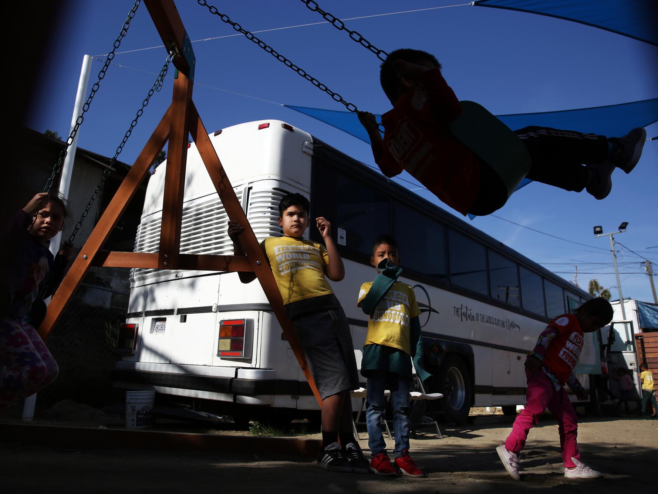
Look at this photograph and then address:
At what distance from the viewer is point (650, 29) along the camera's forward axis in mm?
540

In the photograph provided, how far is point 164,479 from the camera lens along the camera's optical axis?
7.36 feet

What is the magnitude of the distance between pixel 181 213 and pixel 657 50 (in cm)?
287

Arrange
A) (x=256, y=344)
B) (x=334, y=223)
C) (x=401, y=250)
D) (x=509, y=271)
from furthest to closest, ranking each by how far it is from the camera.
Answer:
(x=509, y=271), (x=401, y=250), (x=334, y=223), (x=256, y=344)

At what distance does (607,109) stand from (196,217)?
5.20m

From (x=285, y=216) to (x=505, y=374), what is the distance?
631 centimetres

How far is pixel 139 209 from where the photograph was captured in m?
10.3

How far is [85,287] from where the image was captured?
7.82 metres

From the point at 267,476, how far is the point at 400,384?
108 cm

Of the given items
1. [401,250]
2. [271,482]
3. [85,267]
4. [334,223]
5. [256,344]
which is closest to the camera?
[271,482]

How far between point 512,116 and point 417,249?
2437 mm

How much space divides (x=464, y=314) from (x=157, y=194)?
468 centimetres

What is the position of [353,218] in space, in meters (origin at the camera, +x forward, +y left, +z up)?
(5.32, -0.28, 0.33)

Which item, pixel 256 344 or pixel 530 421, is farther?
pixel 256 344

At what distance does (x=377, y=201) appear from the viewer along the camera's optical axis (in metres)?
5.76

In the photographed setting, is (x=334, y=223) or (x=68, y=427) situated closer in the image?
(x=68, y=427)

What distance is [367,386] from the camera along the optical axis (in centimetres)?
317

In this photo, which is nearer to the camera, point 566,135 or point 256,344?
point 566,135

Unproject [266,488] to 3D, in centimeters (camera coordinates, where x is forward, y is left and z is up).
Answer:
(209, 28, -108)

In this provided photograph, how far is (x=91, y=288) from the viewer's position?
7886mm

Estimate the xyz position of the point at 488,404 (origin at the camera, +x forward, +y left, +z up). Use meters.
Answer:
(7.34, -2.54, -2.49)

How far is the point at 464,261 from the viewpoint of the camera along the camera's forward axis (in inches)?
290

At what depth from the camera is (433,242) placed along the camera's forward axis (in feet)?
22.0
